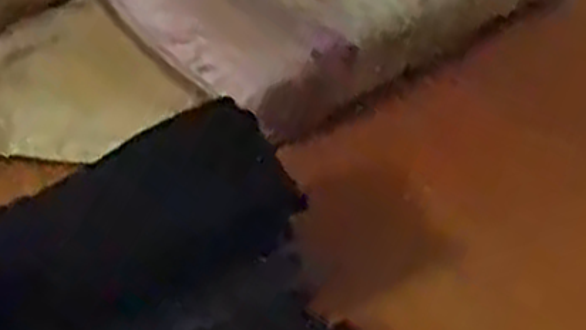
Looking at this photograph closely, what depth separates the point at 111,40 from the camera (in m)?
1.334

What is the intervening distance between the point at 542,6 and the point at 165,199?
2.553 ft

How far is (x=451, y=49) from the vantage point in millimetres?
1435

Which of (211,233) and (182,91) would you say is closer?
(211,233)

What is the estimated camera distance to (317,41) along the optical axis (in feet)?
4.467

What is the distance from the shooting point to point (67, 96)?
1.311 m

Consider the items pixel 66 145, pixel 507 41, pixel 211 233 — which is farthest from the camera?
pixel 507 41

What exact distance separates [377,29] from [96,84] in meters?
0.350

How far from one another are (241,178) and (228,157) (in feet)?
0.073

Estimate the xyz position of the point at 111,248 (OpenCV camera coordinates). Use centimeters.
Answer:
(-15.2, 7.0, 96.9)

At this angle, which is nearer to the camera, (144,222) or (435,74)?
(144,222)

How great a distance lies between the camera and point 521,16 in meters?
1.517

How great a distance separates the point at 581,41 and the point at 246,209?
2.409 feet

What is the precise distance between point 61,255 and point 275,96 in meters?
0.395

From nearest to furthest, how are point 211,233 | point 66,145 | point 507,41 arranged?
point 211,233, point 66,145, point 507,41

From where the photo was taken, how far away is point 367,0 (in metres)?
1.423

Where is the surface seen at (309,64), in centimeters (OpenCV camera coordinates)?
(1.9, -11.9, 134.2)

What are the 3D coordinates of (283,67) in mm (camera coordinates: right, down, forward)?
(-11, -114, 1332)

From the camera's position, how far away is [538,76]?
1426mm

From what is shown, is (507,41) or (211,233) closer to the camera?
(211,233)

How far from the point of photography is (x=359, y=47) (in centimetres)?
137.6

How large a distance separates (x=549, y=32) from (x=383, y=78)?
287 millimetres

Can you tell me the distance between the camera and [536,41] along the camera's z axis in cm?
149.0
